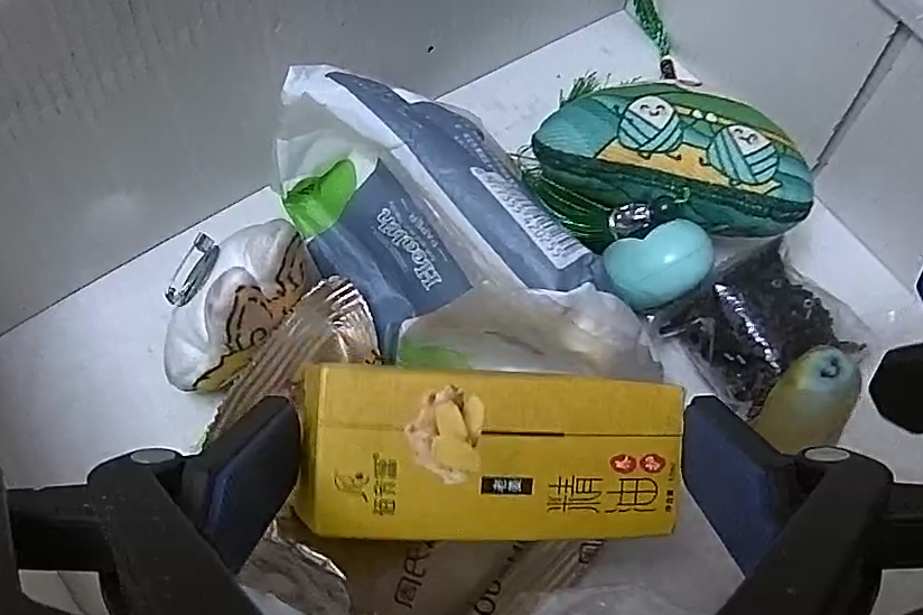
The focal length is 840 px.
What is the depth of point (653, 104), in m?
0.235
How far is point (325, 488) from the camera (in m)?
0.135
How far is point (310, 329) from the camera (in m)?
0.206
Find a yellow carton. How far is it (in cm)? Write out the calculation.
Location: (403, 453)
Edges: (484, 539), (493, 373)
Span in pixels = sqrt((493 - 484)^2 + (539 - 373)^2) = 166 px
Actual span: about 2.9 cm
Depth = focal length * actual span / span in pixels = 840 * 2.9 / 166 = 14.7 cm
